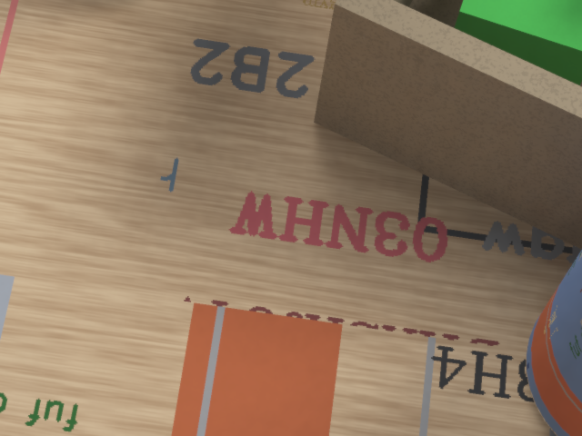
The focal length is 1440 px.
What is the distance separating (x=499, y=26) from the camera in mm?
465

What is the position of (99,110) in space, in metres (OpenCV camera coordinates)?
(-0.066, -0.037, 0.496)

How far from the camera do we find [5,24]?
19.98 inches

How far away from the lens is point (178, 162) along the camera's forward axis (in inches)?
19.28

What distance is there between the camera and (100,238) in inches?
18.74

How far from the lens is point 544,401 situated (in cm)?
44.9

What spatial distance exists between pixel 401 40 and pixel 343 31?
21 mm

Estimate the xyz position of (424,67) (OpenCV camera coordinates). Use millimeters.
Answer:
(41, -46, 438)

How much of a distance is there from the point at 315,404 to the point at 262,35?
0.452 ft

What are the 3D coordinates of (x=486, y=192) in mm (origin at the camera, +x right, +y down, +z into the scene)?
(66, -9, 484)

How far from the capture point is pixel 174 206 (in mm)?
483

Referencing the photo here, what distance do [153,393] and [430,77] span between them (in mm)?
132

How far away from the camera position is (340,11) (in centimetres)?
43.4

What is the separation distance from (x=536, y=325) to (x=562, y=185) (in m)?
0.04

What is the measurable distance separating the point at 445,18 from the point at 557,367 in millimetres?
149

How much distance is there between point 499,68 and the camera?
42.6 centimetres

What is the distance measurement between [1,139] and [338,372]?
140 millimetres

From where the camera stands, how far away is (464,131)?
0.46 m
